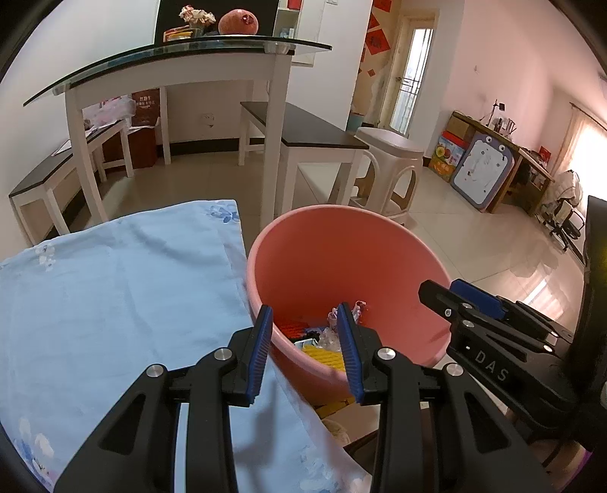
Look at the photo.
[request] Judging from the image, how far is the point at (165,78) from the pink bucket at (342,209)?
[reply] Approximately 20.8 inches
[request] Report the depth difference of the pink bucket at (342,209) with respect to the light blue cloth at (114,303).
[reply] Approximately 4.4 inches
[request] Could you work out the distance between the point at (384,120) and the light blue cloth at (114,303)?
[reply] Approximately 140.1 inches
[request] depth of the point at (165,78)
[reply] Approximately 14.6 inches
[request] Estimate how far the point at (354,110) lies from the point at (321,374) in the physical scene.
[reply] Approximately 131.9 inches
[request] Tell me the distance between the camera and the point at (327,440).
[reply] Approximately 5.2 inches
[request] What's the distance from my viewpoint to the point at (384,120)?
[reply] Approximately 112.3 inches
